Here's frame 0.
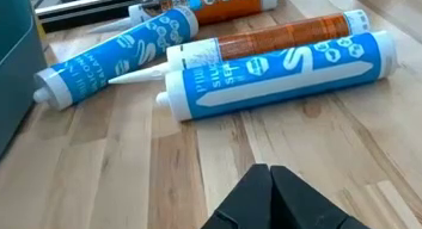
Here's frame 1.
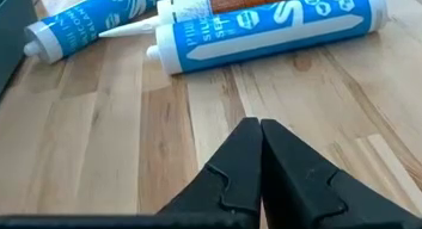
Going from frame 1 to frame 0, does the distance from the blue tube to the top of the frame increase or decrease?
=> increase
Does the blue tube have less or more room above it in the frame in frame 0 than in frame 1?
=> more
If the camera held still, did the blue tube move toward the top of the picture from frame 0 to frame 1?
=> yes
